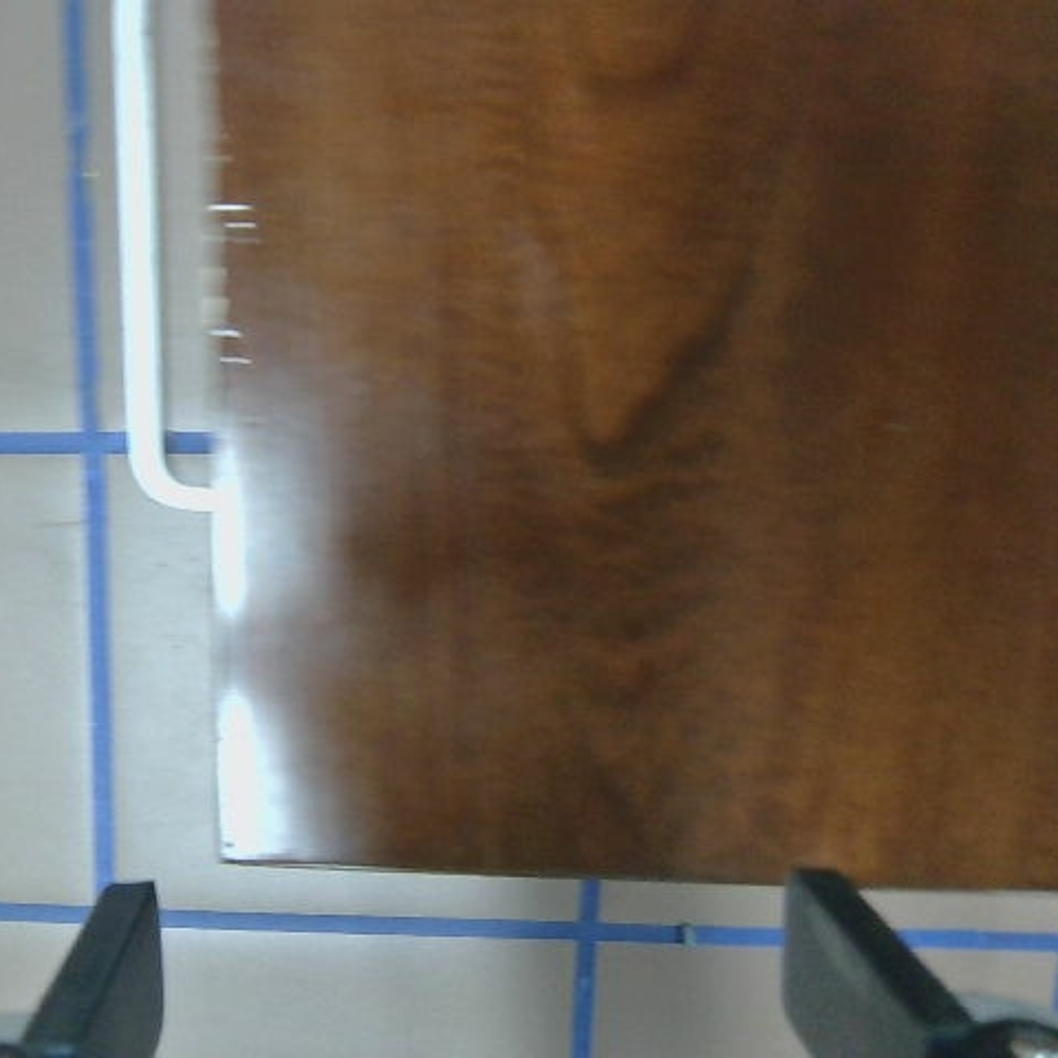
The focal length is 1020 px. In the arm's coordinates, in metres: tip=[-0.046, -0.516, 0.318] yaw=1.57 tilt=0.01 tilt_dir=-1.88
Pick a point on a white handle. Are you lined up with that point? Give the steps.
White handle: pixel (142, 265)
Where the gripper would land: (439, 699)
Error right in the image: about -0.126 m
Error up in the image: about 0.148 m
Image right, in the arm's axes = (cos(yaw), sin(yaw)) = (cos(1.57), sin(1.57)) = (0.001, 1.000)
Image up, in the arm's axes = (-sin(yaw), cos(yaw)) = (-1.000, 0.001)
Move = error right * image right + error up * image up = -0.126 * (0.001, 1.000) + 0.148 * (-1.000, 0.001) = (-0.148, -0.126) m
Target = tip + move = (-0.046, -0.516) + (-0.148, -0.126) = (-0.194, -0.642) m
Distance to move = sqrt((-0.148)^2 + (-0.126)^2) = 0.194 m
Lined up (within 0.02 m)? 0.194 >= 0.02, so no
